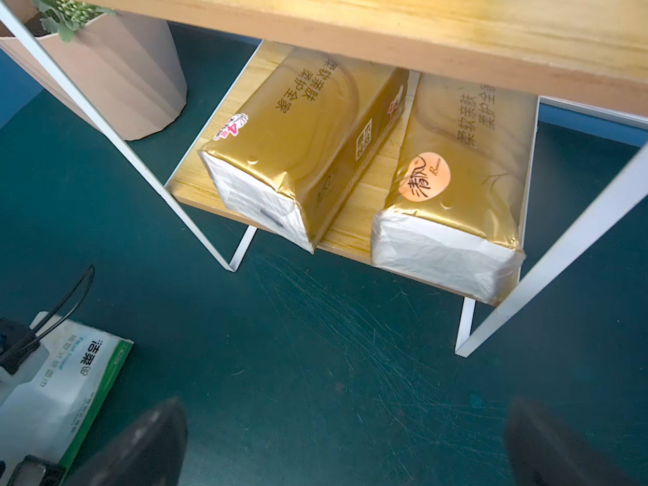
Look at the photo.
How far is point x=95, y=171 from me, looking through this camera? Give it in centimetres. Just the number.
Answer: 54.0
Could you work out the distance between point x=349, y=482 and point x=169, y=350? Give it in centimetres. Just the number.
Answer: 23.5
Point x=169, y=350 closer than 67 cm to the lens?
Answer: yes
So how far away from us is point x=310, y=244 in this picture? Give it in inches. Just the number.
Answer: 9.7
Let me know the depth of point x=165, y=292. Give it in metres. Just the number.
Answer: 0.443
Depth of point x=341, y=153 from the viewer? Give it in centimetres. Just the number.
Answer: 22.9
